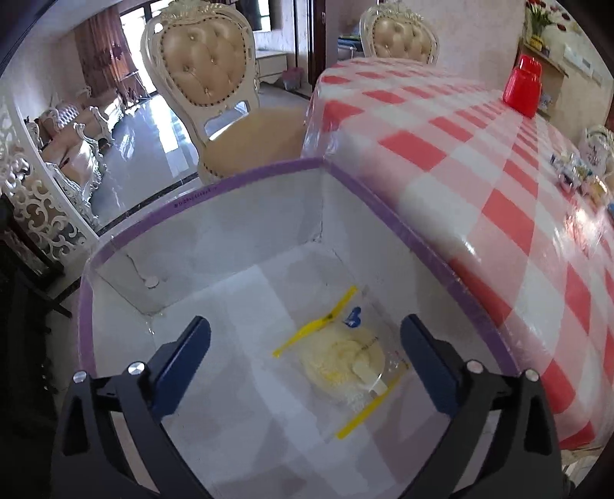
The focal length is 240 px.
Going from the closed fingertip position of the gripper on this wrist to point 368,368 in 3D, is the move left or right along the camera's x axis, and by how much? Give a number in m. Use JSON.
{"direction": "right", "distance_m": 0.052}

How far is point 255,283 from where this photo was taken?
26.7 centimetres

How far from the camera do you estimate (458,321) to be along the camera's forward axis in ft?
0.460

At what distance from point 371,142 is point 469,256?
13.7cm

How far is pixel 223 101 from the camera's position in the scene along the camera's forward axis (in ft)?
2.617

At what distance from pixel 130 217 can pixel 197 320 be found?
1719 millimetres

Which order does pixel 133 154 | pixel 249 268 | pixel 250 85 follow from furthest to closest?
pixel 133 154
pixel 250 85
pixel 249 268

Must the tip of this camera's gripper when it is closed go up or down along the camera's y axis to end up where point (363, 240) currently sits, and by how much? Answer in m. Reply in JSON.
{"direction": "up", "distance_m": 0.045}

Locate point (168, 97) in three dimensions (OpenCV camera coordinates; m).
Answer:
(-0.469, -0.525, 0.574)

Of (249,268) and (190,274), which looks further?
(249,268)

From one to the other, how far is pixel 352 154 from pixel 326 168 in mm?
28

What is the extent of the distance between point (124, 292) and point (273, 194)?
0.617 feet

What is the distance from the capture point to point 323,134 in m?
0.267

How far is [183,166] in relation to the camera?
1.613 meters

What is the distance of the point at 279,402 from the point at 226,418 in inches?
2.26

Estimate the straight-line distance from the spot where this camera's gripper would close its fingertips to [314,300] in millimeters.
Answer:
128

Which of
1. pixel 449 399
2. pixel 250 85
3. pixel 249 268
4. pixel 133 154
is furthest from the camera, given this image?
pixel 133 154

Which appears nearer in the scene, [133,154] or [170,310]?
[170,310]

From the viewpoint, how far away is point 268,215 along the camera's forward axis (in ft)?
0.780

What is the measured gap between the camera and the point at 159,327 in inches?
8.92

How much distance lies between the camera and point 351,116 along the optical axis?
9.39 inches

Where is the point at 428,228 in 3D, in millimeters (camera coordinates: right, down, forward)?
(87, -16, 152)

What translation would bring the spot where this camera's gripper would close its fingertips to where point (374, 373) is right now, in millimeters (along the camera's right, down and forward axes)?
(57, 67, 42)

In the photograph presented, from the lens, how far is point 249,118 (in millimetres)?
861

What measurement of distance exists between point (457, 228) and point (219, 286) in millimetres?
247

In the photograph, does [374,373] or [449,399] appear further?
[374,373]

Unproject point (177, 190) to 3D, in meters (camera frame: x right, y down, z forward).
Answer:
(-0.900, -0.426, 1.438)
